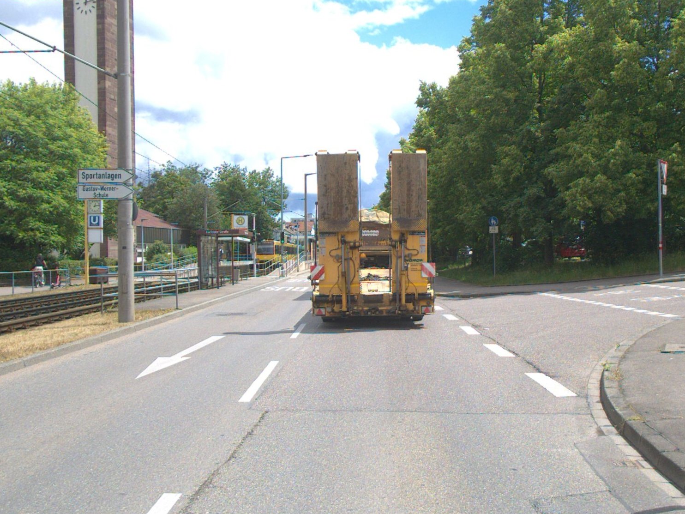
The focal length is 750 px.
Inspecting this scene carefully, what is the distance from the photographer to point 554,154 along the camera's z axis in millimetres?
30510

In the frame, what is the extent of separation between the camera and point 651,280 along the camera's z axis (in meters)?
23.6

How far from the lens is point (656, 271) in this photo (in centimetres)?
2656

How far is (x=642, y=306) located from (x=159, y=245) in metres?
67.5

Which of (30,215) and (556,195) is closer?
(556,195)

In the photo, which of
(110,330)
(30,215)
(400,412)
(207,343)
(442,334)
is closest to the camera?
(400,412)

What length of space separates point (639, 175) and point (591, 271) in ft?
14.2

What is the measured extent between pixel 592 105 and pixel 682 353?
65.1ft

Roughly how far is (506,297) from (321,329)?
31.8ft

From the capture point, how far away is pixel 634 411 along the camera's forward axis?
21.9 feet

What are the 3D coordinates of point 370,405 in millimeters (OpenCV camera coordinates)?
(288, 1448, 7650)

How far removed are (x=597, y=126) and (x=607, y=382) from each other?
20684 mm

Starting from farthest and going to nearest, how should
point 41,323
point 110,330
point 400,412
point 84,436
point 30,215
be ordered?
point 30,215 > point 41,323 > point 110,330 > point 400,412 > point 84,436

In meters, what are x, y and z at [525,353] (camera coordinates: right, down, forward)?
(2.82, 1.42, 11.36)

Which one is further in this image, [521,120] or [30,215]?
[30,215]

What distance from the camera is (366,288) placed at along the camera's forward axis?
15511mm

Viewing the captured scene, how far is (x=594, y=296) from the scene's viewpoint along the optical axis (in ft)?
67.6

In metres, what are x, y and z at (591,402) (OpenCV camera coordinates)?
(2.60, 1.44, 7.68)

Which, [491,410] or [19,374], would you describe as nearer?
[491,410]

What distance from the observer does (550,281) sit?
2865 centimetres

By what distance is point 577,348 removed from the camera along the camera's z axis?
11.3 metres

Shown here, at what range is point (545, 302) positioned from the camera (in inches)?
785

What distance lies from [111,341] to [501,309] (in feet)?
32.3
